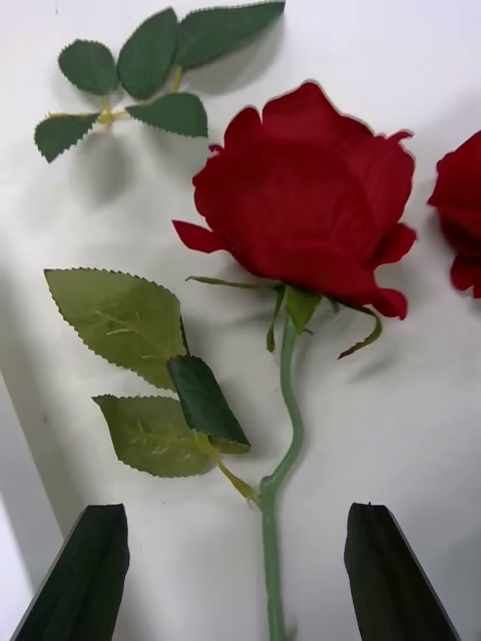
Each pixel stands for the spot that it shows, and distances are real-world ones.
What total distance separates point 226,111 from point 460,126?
121 mm

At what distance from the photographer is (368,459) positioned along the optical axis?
0.168 meters

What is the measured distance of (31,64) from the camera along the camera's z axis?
215mm

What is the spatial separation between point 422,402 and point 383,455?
0.096ft

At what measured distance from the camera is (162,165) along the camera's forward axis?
0.657 ft

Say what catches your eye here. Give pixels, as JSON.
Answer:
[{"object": "red rose", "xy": [302, 220]}]

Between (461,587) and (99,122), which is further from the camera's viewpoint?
(99,122)

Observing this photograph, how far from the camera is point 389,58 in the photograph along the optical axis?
0.210 metres

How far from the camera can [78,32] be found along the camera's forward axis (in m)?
0.219

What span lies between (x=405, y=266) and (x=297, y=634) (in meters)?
0.164

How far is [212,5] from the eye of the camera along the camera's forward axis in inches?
8.70

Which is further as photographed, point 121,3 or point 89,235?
point 121,3

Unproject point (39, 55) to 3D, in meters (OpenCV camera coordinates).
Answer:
(-0.111, -0.148, 0.216)

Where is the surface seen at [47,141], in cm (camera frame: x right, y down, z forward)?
(-8.6, -8.1, 17.6)

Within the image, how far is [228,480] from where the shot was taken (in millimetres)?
168

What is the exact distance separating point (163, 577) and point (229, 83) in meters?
0.240

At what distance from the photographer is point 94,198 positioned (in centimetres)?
19.7

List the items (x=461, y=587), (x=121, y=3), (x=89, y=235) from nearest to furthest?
(x=461, y=587) → (x=89, y=235) → (x=121, y=3)
